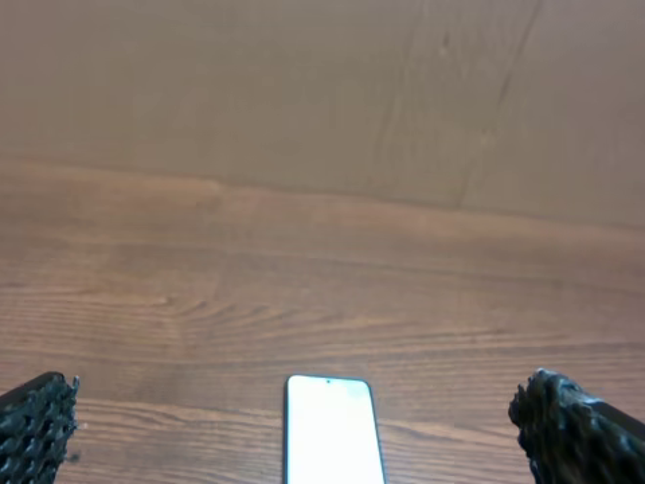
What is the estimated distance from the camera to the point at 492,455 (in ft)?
1.217

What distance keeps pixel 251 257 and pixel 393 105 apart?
0.937ft

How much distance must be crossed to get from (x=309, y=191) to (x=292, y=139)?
85 mm

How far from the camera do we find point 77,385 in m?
0.336

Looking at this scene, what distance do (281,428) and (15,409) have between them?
307mm

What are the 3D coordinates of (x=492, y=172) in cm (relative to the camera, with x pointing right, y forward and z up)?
(25.2, 67.7, 10.3)

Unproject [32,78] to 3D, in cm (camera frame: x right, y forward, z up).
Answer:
(-38.0, 53.7, 21.4)

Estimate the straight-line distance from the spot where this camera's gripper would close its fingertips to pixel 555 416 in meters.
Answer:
0.054

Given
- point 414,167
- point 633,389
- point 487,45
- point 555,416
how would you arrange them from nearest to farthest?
point 555,416 → point 633,389 → point 487,45 → point 414,167

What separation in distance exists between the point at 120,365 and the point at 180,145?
34.4 centimetres

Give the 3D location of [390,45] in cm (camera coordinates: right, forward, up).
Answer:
(8.4, 55.9, 24.8)

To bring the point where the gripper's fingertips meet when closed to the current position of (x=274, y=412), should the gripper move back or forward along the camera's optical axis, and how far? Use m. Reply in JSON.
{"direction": "forward", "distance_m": 0.267}

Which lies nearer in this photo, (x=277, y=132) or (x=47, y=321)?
(x=47, y=321)

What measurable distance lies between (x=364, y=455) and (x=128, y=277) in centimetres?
29.2

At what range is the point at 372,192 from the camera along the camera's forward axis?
680mm

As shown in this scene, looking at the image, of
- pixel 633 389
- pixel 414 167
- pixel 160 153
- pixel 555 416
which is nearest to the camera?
pixel 555 416

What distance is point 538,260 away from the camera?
621 millimetres

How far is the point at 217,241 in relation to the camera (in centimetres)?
52.6

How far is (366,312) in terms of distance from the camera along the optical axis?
477 millimetres

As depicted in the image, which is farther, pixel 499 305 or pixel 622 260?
pixel 622 260

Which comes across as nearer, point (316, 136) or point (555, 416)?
point (555, 416)

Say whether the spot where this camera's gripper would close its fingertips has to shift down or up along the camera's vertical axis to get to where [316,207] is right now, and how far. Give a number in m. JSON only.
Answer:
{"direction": "up", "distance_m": 0.083}

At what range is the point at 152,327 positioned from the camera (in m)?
0.405

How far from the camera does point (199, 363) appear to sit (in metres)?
0.384

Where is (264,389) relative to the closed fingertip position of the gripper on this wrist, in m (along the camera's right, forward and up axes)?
(-0.042, 0.281, -0.094)

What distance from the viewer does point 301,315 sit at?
45.5 centimetres

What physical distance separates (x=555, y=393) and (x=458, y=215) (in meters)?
0.619
